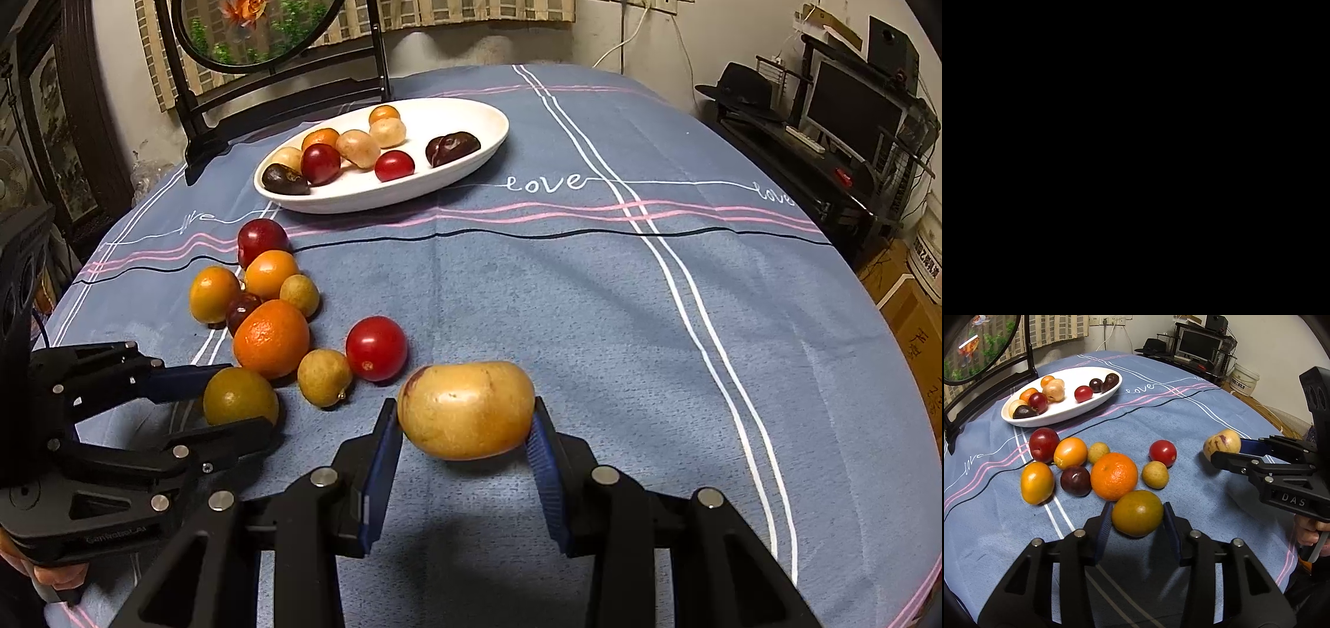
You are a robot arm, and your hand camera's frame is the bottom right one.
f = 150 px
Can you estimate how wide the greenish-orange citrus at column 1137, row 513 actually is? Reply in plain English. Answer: About 3.8 centimetres across.
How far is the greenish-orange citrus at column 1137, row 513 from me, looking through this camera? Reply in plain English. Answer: 10.1 centimetres.
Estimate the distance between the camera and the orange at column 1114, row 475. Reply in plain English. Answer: Approximately 12.2 centimetres.
